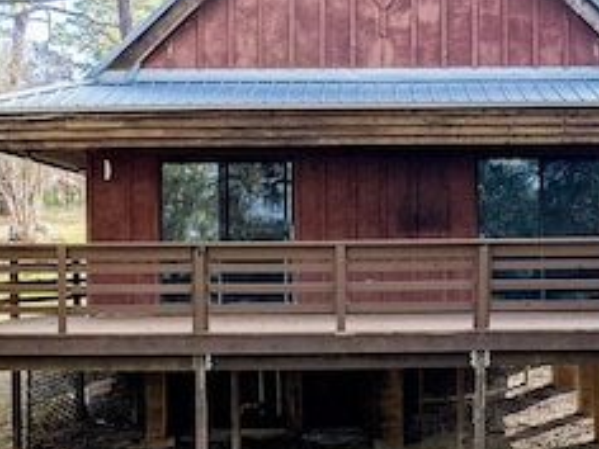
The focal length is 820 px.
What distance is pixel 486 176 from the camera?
33.1 ft

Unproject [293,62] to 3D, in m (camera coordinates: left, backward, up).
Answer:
(0.04, -10.81, 2.11)

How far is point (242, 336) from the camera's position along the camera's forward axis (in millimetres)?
8040

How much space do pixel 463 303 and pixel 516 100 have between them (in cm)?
239

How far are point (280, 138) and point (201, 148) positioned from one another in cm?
120

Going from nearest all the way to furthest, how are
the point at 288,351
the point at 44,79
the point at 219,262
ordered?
the point at 288,351
the point at 219,262
the point at 44,79

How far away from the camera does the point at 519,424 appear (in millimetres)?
11342

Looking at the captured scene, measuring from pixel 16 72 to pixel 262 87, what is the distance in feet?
62.1

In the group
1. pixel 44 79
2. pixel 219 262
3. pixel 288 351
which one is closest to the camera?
pixel 288 351

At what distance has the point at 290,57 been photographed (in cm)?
1083

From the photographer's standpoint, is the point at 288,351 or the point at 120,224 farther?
the point at 120,224

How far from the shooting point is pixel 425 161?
1011 cm

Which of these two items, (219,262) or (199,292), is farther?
(219,262)

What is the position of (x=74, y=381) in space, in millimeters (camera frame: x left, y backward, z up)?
(3251, -12346, -2334)

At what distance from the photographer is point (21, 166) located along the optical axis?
24553mm

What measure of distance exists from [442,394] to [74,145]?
617 centimetres

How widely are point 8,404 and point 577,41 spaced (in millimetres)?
10587

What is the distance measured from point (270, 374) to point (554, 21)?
20.0ft

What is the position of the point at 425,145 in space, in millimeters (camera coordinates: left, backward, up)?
(-1497, -9478, 914)

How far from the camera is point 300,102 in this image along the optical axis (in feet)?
30.0

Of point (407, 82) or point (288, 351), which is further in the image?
point (407, 82)

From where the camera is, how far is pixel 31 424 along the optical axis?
1174 centimetres

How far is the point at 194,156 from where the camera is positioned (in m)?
10.2
